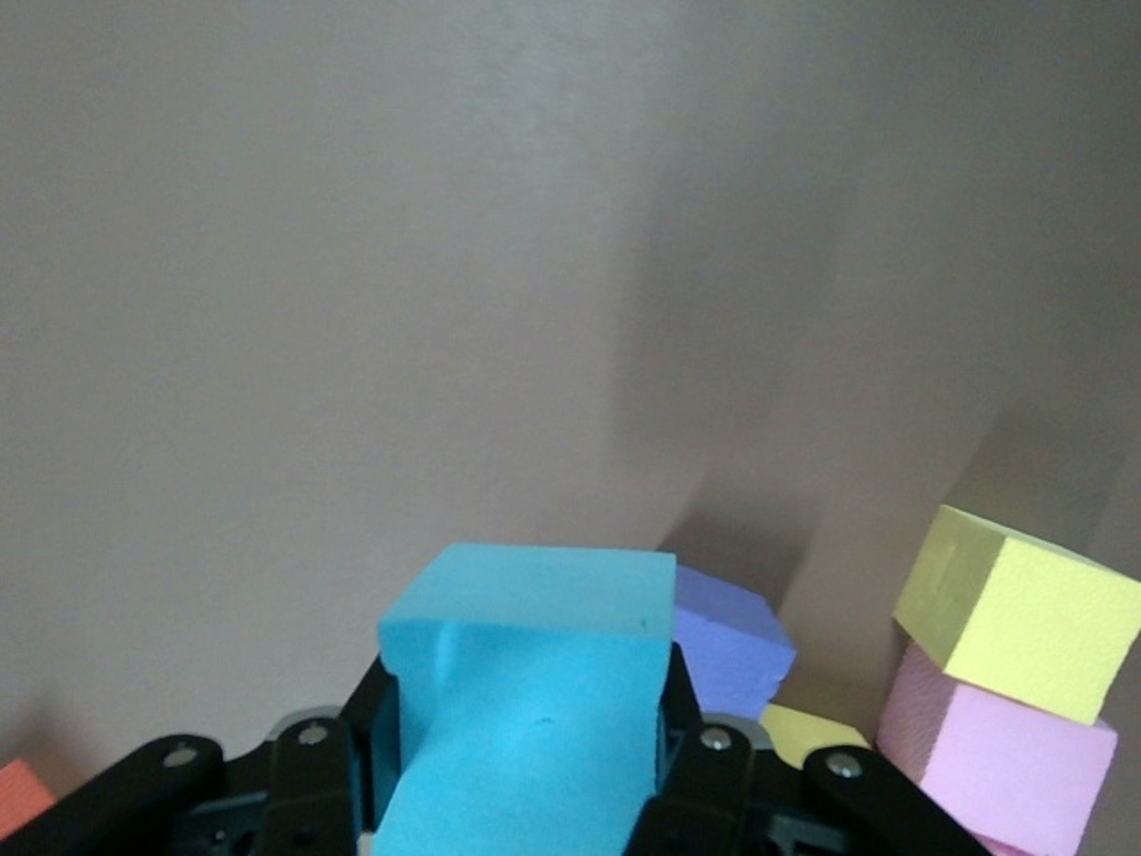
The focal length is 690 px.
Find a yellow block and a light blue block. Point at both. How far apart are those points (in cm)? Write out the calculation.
Yellow block: pixel (1024, 619), depth ~ 26.8 cm
Light blue block: pixel (528, 651), depth ~ 13.1 cm
Difference across the image ~ 18.7 cm
Depth difference = 26.8 - 13.1 = 13.7 cm
Total distance = sqrt(difference across the image**2 + depth difference**2) = sqrt(18.7**2 + 13.7**2) = 23.2 cm
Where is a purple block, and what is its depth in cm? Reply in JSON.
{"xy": [738, 650], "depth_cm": 26.9}
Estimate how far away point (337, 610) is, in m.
0.34
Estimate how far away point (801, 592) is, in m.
0.33
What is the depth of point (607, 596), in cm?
15.2
